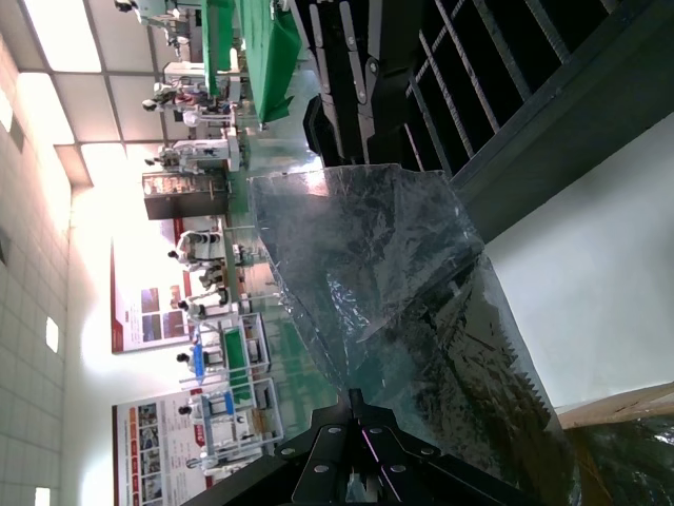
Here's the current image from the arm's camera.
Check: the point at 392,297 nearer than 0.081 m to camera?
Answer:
Nope
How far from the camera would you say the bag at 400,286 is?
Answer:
0.19 m
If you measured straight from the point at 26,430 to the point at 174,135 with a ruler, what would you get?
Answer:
4.95 m
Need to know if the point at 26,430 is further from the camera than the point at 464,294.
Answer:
Yep
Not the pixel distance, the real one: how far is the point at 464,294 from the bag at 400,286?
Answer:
0.04 m
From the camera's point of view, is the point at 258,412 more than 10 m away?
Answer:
Nope
